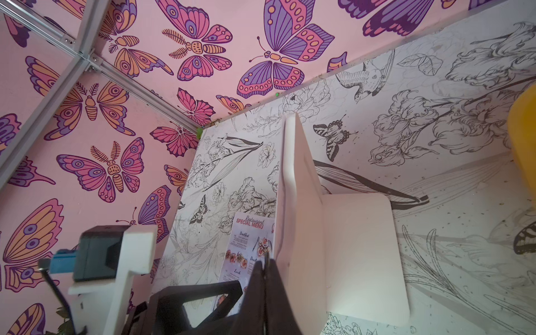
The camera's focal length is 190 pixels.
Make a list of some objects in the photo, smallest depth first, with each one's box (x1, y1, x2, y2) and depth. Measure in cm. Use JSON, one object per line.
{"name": "white plastic stand", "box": [68, 225, 157, 335], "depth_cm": 12.8}
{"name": "restaurant menu", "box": [213, 212, 275, 315], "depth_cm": 40.0}

